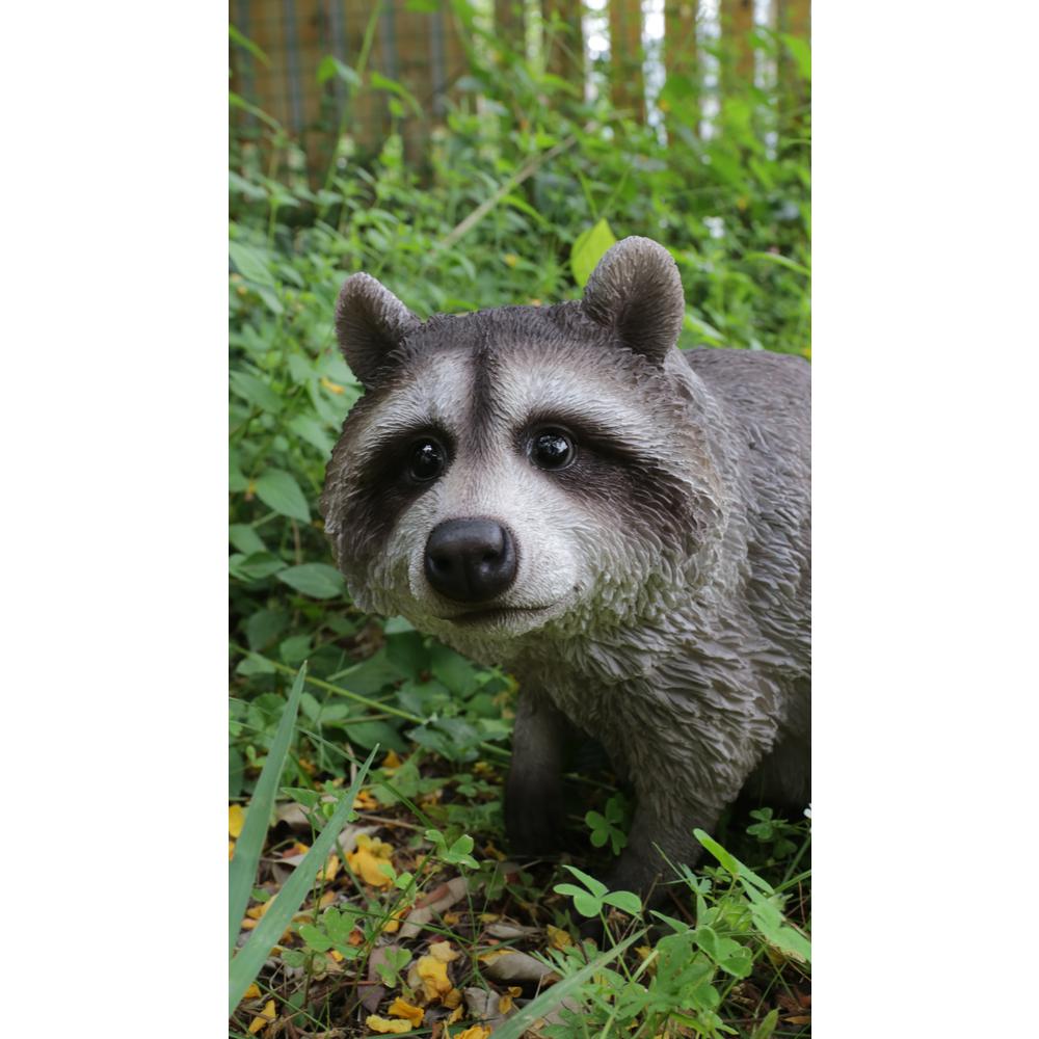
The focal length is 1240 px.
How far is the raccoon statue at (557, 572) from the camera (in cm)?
46.1
